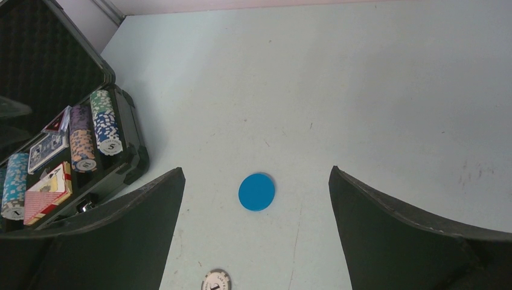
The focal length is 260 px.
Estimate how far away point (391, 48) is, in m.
0.365
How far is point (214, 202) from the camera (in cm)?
36.5
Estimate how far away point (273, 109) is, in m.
0.396
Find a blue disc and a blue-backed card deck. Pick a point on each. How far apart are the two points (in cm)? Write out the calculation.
Blue disc: at (256, 191), depth ≈ 34.5 cm
Blue-backed card deck: at (54, 143), depth ≈ 47.7 cm
Difference in the image plane ≈ 38.2 cm
Depth difference = 47.7 − 34.5 = 13.2 cm
Distance = √(difference in the image plane² + depth difference²) = √(38.2² + 13.2²) = 40.4 cm
